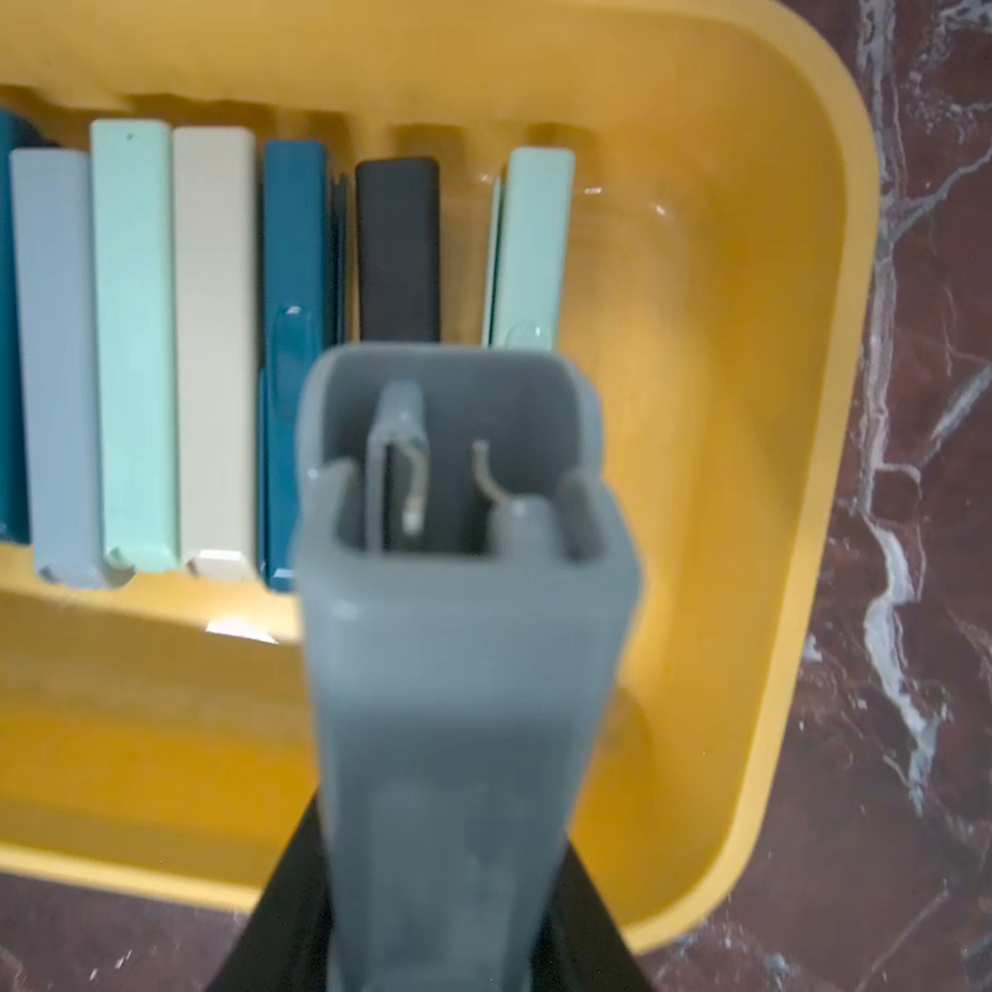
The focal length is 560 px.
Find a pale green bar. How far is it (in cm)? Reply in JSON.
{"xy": [131, 146], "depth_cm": 17.9}
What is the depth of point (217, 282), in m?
0.183
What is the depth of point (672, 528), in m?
0.212
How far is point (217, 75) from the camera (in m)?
0.173
